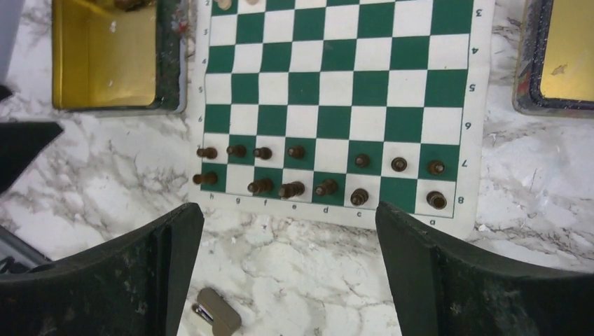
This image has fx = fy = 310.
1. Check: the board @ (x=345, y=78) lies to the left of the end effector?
No
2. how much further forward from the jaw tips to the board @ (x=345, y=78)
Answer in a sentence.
The approach-axis offset between the TCP and the board @ (x=345, y=78) is 20.9 centimeters.
